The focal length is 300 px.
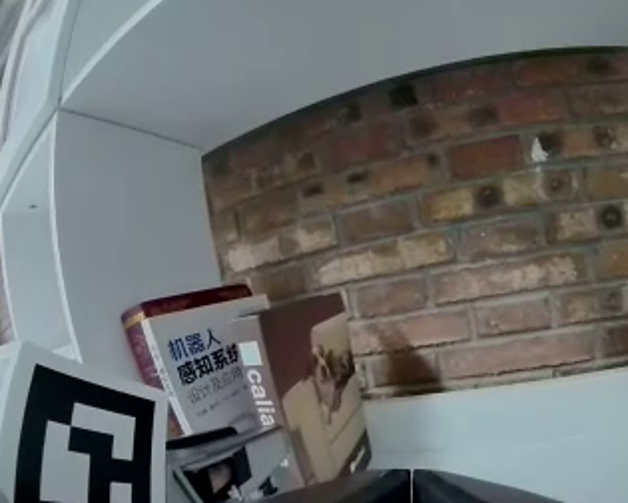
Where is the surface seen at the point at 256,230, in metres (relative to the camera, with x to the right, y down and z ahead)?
(-0.101, -0.037, 0.557)

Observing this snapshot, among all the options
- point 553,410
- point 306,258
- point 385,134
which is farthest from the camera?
point 306,258

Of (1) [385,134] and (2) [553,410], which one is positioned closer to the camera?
(2) [553,410]

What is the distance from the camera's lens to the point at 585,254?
0.308 meters

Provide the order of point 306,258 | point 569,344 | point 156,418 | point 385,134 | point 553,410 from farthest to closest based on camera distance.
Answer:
point 306,258, point 385,134, point 569,344, point 553,410, point 156,418

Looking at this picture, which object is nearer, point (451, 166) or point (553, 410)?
point (553, 410)

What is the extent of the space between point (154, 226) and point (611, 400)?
64.0 centimetres

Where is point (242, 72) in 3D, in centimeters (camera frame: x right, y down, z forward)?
(-8.8, -20.2, 34.8)

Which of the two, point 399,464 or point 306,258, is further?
point 306,258

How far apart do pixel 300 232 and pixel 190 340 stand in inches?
10.08

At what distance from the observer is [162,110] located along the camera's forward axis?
383mm

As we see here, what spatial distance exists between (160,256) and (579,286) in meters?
0.563

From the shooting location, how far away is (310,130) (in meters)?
0.510

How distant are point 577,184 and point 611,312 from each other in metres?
0.192

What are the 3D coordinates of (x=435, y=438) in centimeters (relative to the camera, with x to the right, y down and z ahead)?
(15.8, 25.7, 34.0)

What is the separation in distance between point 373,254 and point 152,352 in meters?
0.313

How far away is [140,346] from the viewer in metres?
0.303

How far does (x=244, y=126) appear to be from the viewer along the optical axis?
46.7 cm

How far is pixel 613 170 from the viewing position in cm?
29.3

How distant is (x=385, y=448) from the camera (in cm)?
37.3

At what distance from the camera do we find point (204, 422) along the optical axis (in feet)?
0.915

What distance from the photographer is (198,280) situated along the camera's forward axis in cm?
44.3

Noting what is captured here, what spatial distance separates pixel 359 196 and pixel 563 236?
0.303m
